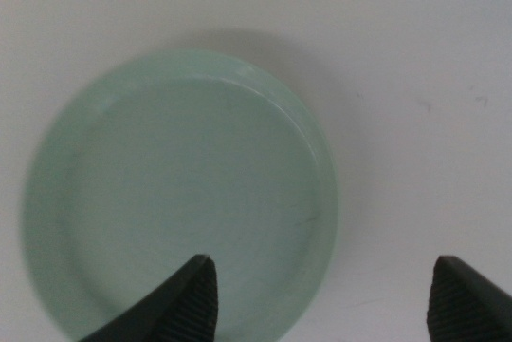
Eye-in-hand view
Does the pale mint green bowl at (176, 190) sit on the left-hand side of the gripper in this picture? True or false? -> true
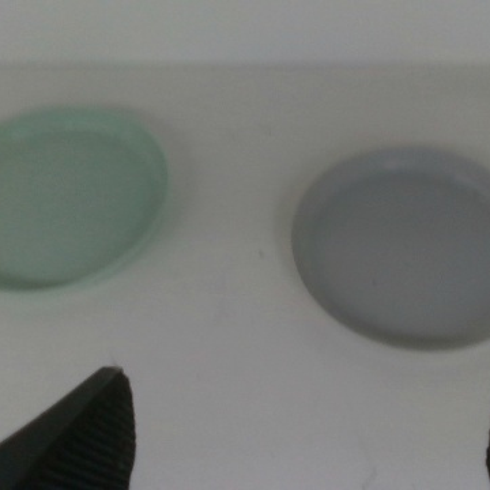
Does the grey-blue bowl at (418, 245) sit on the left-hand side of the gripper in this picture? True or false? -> false
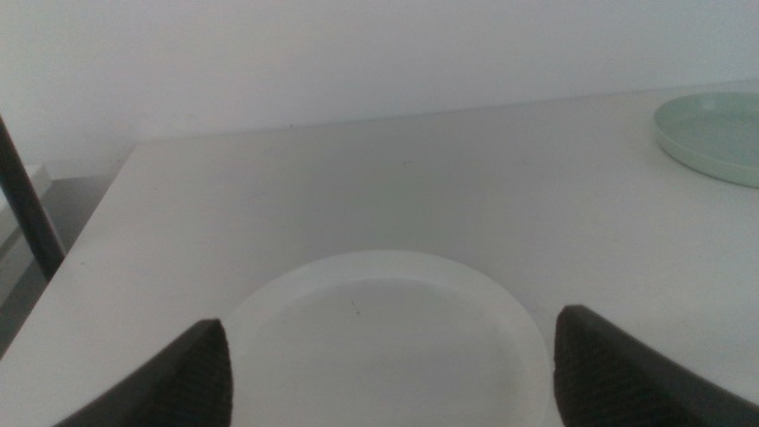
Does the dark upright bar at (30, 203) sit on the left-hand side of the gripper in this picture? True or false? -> true
